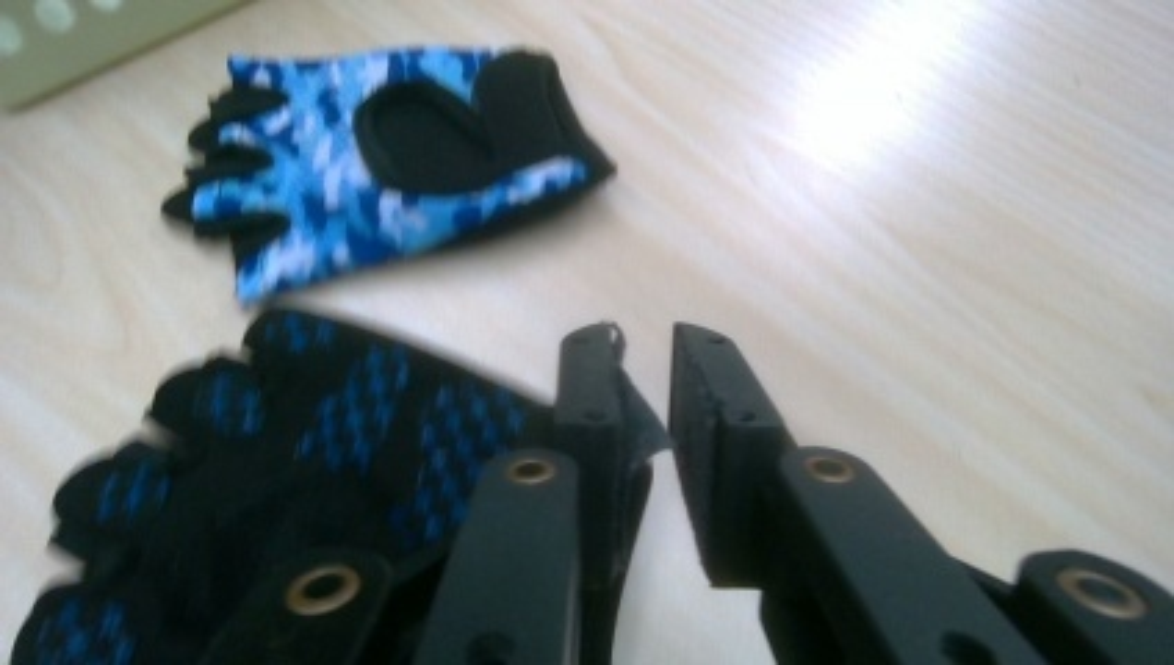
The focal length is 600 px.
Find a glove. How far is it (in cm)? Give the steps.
Position in the image: (377, 151)
Endpoints: (165, 203), (560, 87)
Apparent span = sqrt((560 - 165)**2 + (203 - 87)**2) = 412 px
Actual span ~ 12.4 cm
Distance = focal length * actual span / apparent span = 600 * 12.4 / 412 = 18.1 cm
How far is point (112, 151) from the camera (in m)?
0.181
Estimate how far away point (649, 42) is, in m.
0.239
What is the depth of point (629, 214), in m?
0.196
